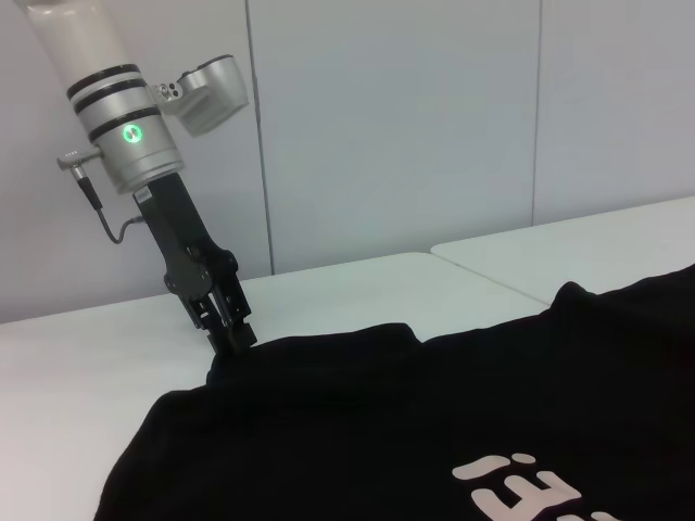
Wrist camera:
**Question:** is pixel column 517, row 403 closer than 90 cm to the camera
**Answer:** yes

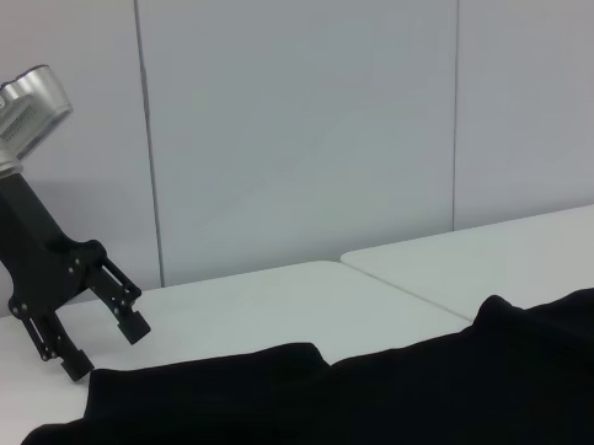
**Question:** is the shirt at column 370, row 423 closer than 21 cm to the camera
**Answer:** no

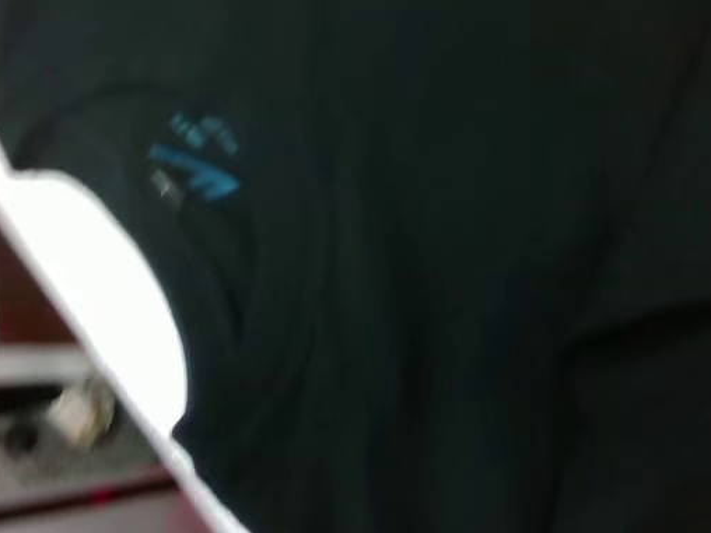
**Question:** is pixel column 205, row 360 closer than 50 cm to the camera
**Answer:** yes

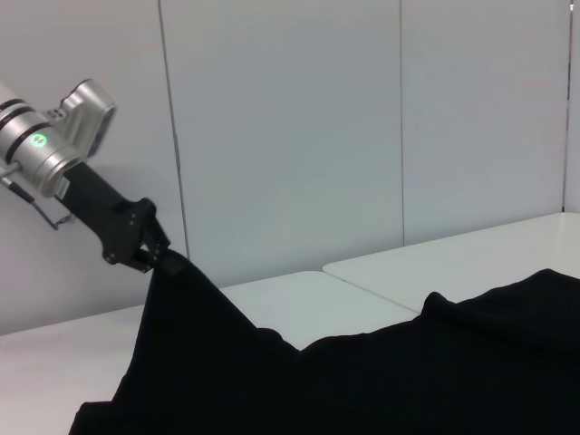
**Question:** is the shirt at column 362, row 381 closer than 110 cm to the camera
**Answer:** yes

